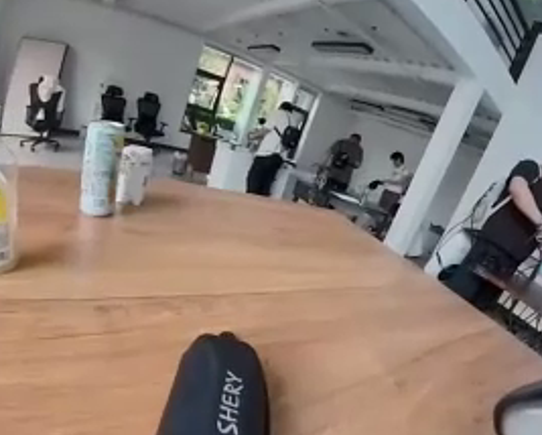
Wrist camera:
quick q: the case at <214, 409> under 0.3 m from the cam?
Yes.
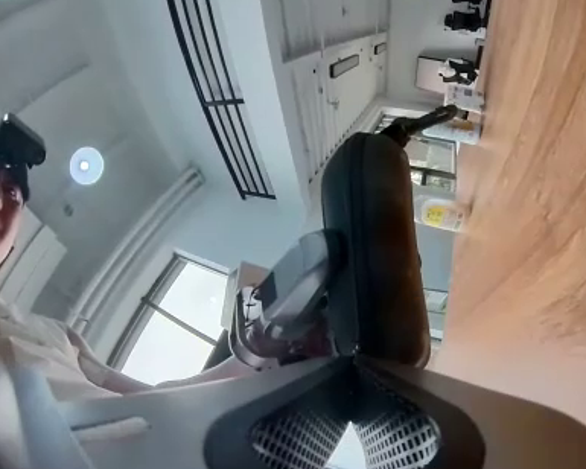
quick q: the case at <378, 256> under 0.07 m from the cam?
No.
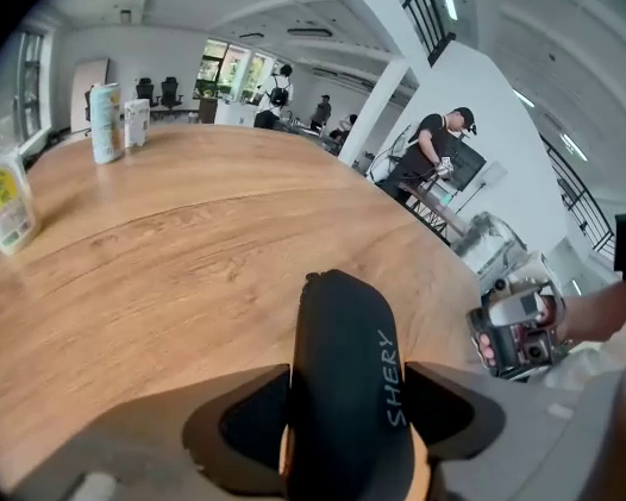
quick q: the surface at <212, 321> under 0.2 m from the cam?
Yes.
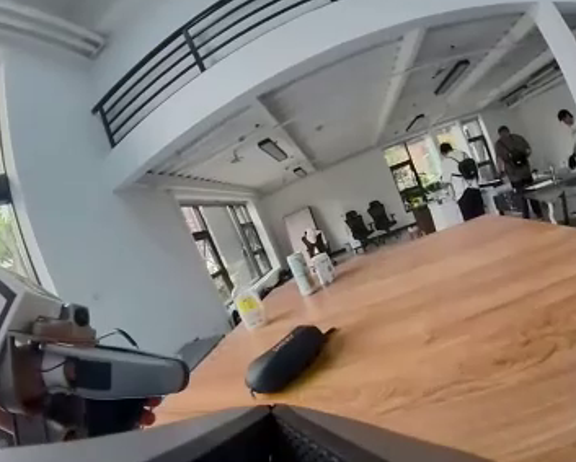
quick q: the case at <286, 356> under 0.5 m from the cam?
Yes.
